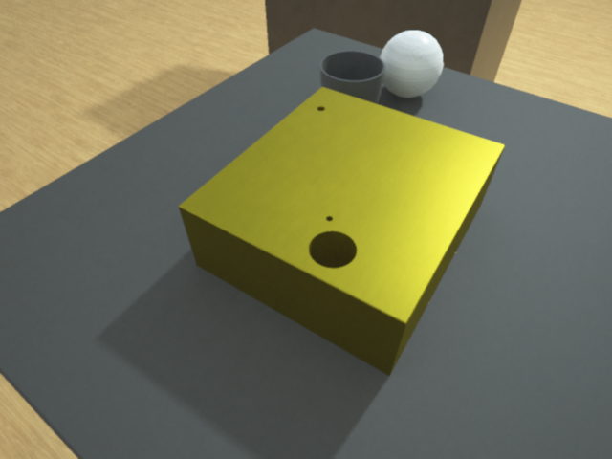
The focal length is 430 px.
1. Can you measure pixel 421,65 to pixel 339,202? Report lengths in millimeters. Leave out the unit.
231
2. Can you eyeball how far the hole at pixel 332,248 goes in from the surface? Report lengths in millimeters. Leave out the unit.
26
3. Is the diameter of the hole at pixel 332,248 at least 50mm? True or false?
False
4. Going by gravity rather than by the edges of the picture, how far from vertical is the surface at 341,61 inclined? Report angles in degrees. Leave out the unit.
2
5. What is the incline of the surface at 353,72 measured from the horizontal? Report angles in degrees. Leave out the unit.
84
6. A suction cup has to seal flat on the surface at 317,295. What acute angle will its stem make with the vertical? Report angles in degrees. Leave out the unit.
90
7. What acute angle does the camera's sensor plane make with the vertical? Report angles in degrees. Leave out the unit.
47
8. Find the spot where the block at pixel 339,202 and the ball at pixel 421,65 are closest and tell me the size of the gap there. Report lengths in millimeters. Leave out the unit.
100
